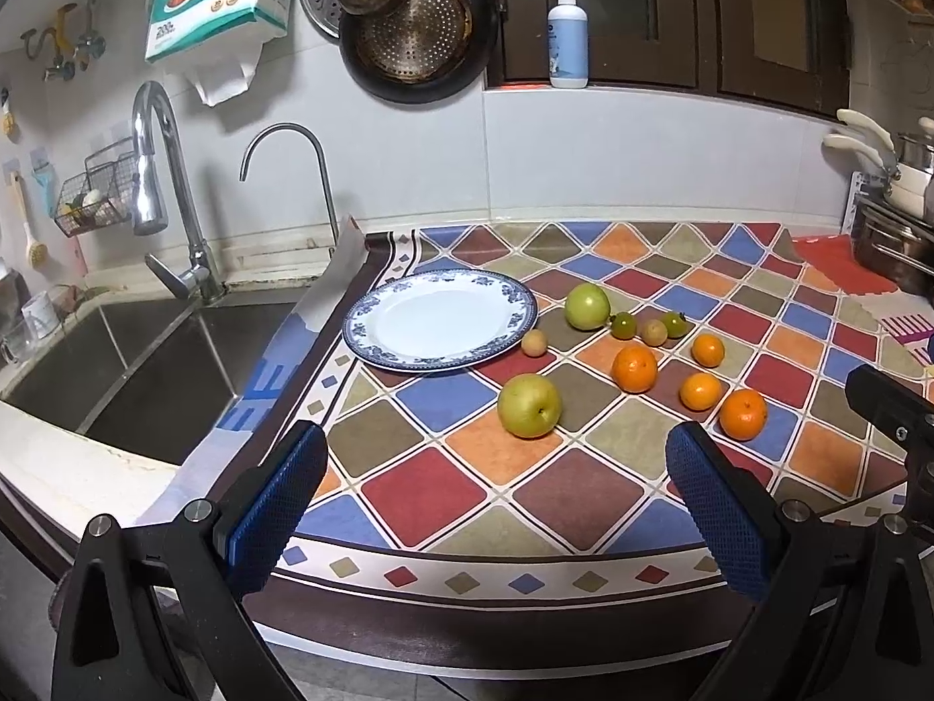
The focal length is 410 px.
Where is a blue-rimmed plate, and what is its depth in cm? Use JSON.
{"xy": [439, 321], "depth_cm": 46.3}
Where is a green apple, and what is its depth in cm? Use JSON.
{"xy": [587, 305], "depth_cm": 41.4}
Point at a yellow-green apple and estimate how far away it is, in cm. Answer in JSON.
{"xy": [530, 406], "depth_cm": 28.8}
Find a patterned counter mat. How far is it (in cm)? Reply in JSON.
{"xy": [569, 489], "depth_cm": 26.2}
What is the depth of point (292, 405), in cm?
34.6
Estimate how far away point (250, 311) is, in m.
0.557
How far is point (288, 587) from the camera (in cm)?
19.0
